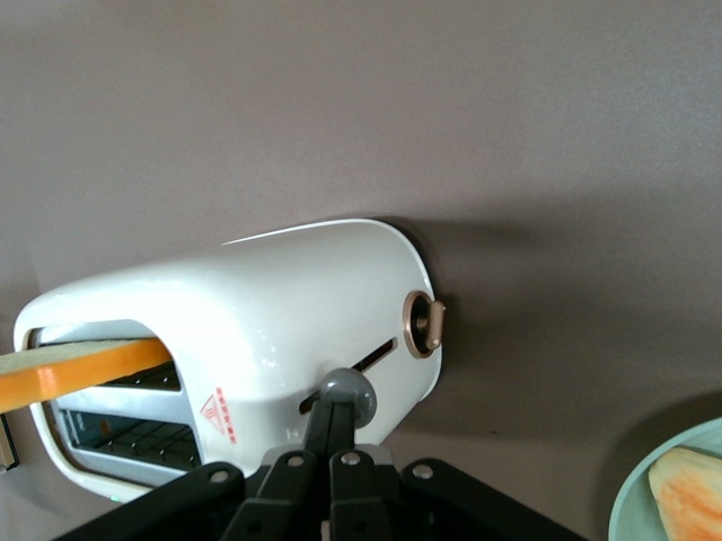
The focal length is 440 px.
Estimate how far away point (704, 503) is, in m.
0.208
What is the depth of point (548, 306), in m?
0.261
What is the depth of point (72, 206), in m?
0.500
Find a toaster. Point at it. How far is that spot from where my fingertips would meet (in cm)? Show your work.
Where the fingertips would meet: pixel (338, 420), depth ≈ 15.5 cm
Toaster: pixel (260, 315), depth ≈ 17.2 cm
Ahead = object depth - fingertip depth = 17.2 - 15.5 = 1.7 cm
Right of the fingertips ≈ -3.2 cm
Down from the fingertips ≈ -3.6 cm
Straight-line distance = sqrt(ahead^2 + right^2 + down^2) = sqrt(1.7^2 + (-3.2)^2 + (-3.6)^2) = 5.1 cm
